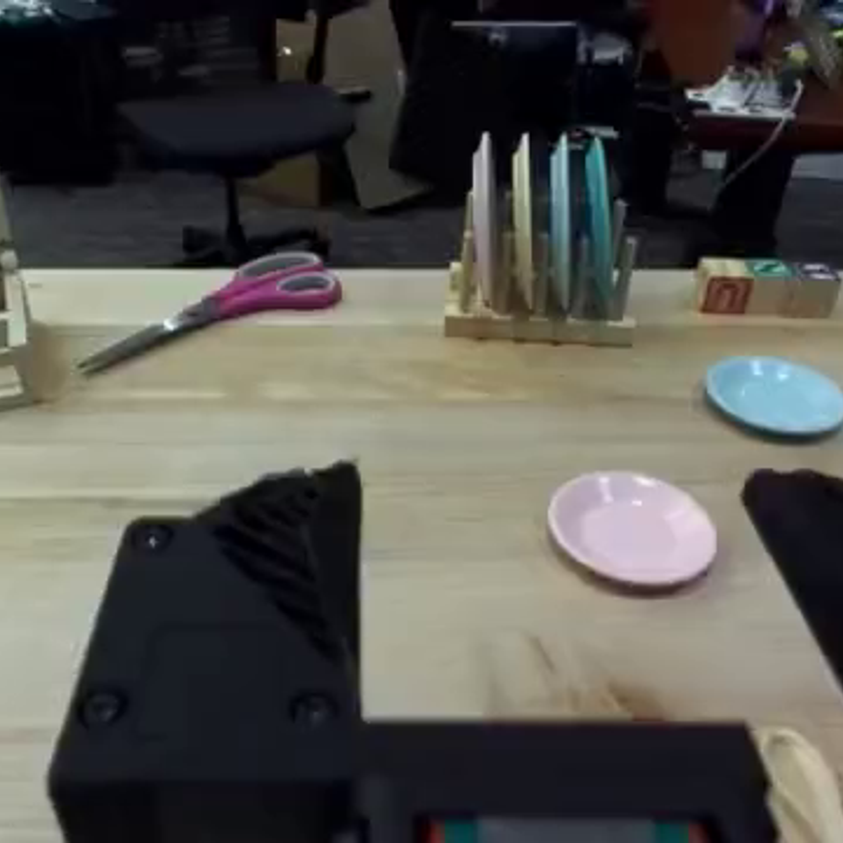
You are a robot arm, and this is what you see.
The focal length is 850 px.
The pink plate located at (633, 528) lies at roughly 421 millimeters from the camera.
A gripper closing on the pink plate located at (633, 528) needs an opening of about 79 millimeters.
